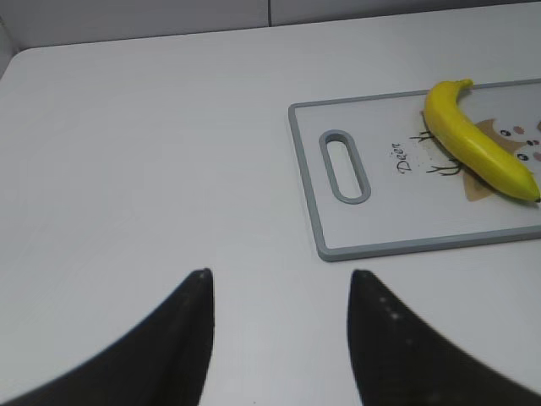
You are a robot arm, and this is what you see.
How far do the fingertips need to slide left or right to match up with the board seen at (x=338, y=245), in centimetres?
Right by 5.8 cm.
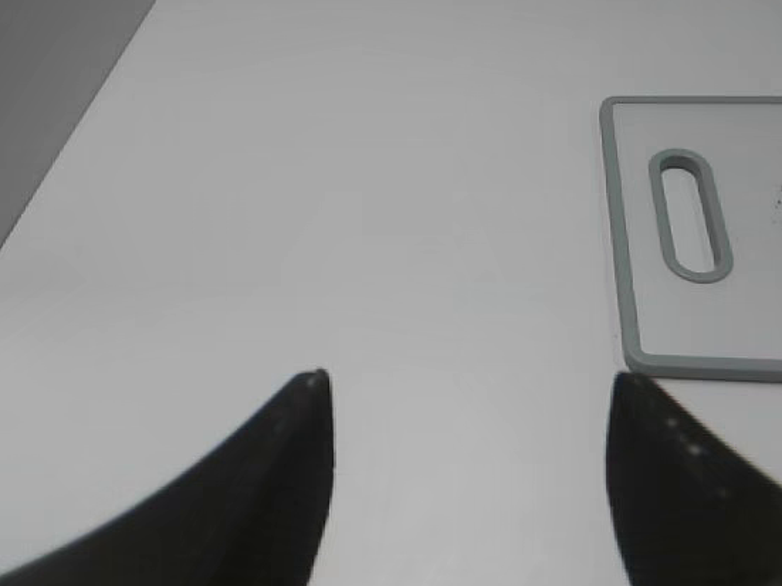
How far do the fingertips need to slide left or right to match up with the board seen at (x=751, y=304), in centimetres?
Right by 16.0 cm.
